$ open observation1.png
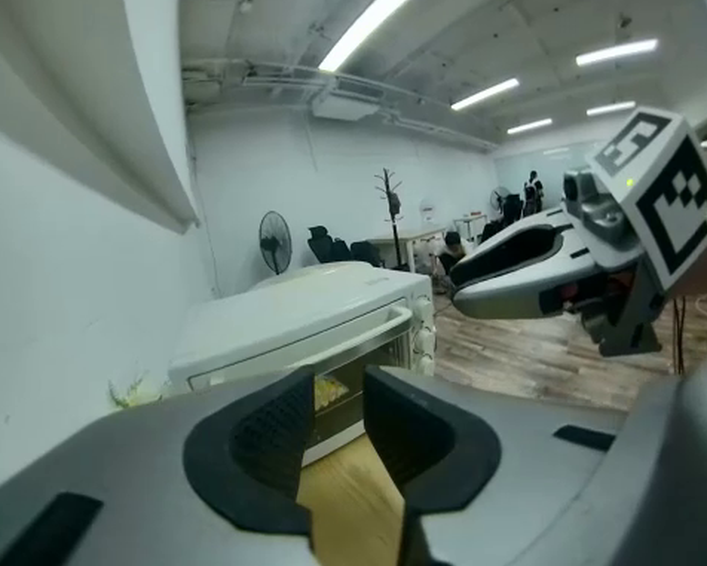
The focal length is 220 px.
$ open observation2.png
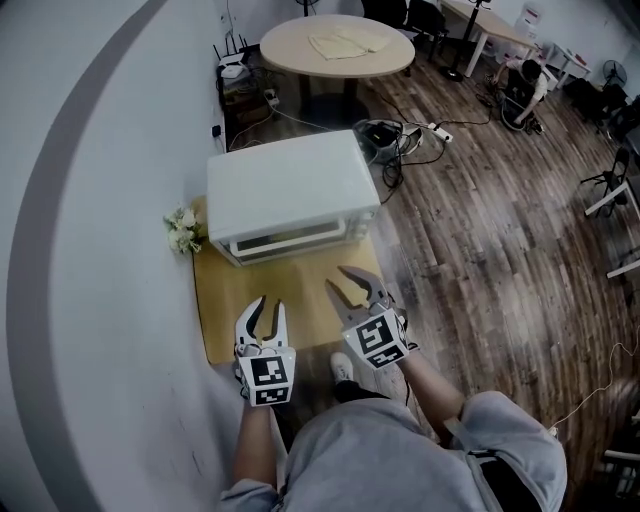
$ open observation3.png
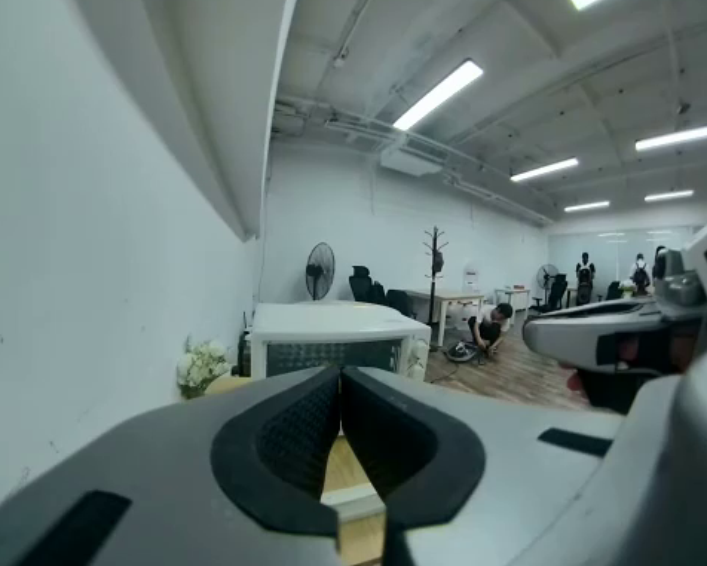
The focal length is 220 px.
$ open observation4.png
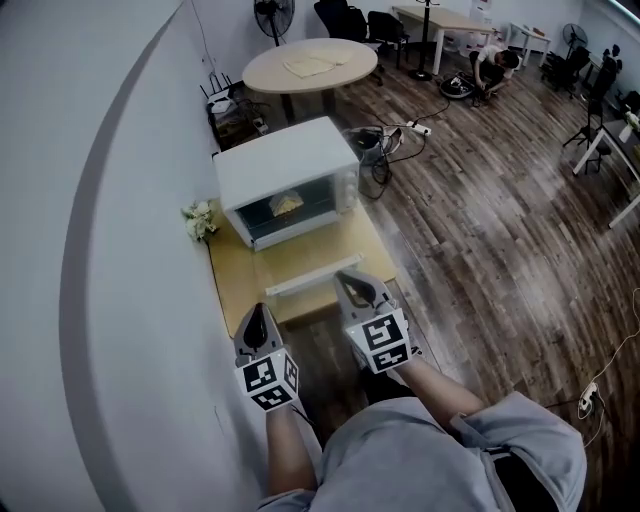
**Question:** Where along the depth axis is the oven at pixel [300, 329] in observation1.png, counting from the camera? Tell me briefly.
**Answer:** I'd say 0.28 m.

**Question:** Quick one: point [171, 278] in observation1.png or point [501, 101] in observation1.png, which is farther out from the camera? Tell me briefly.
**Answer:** Probably point [501, 101] in observation1.png.

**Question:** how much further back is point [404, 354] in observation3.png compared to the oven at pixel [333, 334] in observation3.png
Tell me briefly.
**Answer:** That's about 0.08 m.

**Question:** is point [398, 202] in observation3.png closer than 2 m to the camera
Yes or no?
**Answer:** no

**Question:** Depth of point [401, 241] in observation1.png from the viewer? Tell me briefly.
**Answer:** Estimated at 3.20 m.

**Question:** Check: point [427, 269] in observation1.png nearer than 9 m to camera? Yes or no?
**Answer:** yes

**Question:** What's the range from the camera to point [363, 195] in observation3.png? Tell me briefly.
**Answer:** Around 3.52 m.

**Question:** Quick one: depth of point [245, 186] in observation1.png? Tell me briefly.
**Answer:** 2.63 m, roughly.

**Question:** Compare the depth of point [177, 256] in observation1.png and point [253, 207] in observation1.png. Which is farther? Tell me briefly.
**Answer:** Probably point [253, 207] in observation1.png.

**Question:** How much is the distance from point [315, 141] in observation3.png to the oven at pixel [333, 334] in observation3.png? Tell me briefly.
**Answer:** That's roughly 3.60 m.

